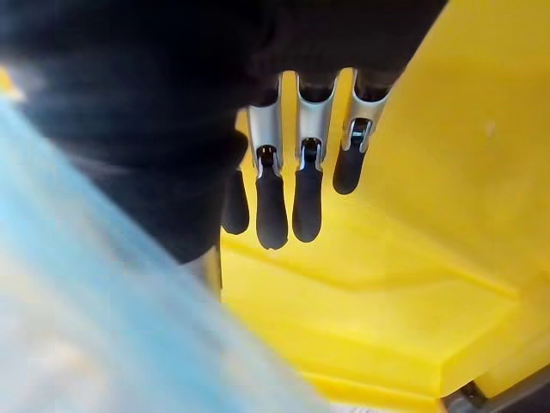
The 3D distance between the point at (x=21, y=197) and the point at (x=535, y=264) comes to 0.31 metres.
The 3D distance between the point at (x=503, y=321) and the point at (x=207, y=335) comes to 0.26 metres.
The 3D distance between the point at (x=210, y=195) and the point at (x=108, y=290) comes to 0.03 metres.
